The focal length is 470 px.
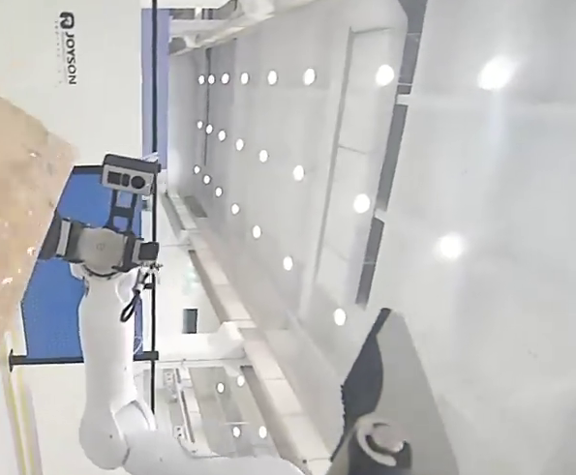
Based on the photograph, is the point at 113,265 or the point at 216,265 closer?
the point at 113,265

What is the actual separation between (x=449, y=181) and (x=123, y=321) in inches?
193.33

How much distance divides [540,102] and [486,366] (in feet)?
7.596

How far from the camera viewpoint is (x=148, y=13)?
2721 mm

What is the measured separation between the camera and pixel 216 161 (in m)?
8.030

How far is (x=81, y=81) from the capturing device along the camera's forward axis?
2.624 meters

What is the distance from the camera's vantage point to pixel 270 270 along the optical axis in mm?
7383

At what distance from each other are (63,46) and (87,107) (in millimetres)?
358

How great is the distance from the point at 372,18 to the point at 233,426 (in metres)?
5.252

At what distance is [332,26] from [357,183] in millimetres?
1942

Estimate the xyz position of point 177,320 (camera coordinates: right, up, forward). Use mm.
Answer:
(-1560, -1209, 6693)

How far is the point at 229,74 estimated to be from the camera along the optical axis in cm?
771.8

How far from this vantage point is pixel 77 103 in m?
2.655

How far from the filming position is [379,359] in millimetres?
110

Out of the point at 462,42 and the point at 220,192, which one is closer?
the point at 462,42

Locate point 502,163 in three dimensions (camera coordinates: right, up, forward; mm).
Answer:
(1807, 617, 4784)

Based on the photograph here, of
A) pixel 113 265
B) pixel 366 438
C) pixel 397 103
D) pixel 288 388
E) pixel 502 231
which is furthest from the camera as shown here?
pixel 288 388

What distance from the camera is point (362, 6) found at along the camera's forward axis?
5881mm

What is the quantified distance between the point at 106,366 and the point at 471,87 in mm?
4951

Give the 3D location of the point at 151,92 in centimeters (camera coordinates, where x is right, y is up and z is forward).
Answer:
(-81.7, 90.7, 286.1)

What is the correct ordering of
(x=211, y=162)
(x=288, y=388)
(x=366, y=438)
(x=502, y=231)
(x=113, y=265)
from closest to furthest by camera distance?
(x=366, y=438)
(x=113, y=265)
(x=502, y=231)
(x=288, y=388)
(x=211, y=162)

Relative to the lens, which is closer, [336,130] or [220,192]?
[336,130]

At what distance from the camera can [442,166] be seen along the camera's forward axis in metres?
5.222
